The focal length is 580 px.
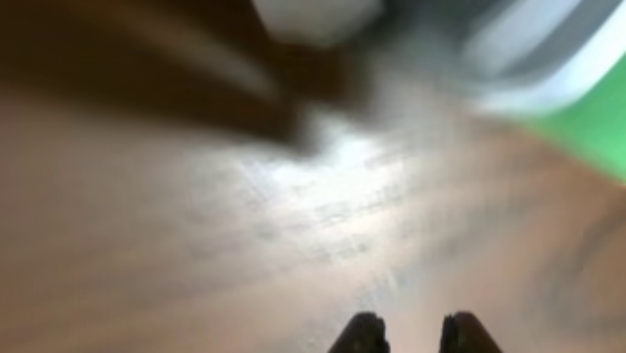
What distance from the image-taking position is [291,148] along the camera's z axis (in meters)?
0.11

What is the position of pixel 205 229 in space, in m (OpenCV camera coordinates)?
(-0.020, 0.010, 0.118)

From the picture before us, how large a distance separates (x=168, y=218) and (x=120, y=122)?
0.02 meters

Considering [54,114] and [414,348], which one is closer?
[54,114]

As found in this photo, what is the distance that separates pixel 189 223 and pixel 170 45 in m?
0.04

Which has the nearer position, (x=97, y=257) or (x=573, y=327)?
(x=97, y=257)

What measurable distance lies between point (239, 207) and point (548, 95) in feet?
0.22

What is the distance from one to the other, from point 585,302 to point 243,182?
0.10 meters

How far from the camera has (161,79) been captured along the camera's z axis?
100 mm

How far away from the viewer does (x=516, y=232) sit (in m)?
0.13

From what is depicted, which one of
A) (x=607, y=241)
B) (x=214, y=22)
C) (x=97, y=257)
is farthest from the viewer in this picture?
(x=607, y=241)

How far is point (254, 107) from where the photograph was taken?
0.10 m

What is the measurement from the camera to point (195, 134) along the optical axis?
10.6 cm

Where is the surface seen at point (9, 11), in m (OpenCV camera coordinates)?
(-0.043, -0.024, 0.091)

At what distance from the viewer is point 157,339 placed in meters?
0.13

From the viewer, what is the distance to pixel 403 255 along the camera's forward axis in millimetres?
131

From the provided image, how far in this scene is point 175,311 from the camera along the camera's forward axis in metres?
0.13

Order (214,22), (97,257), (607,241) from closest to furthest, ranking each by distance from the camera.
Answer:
(214,22), (97,257), (607,241)

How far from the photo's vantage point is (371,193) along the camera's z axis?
119 millimetres

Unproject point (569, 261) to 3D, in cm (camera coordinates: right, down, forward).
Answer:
(6.6, 2.2, 14.2)

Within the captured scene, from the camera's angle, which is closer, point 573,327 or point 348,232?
point 348,232

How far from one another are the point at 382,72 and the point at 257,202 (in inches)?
1.39

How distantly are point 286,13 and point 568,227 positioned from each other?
8.6 cm
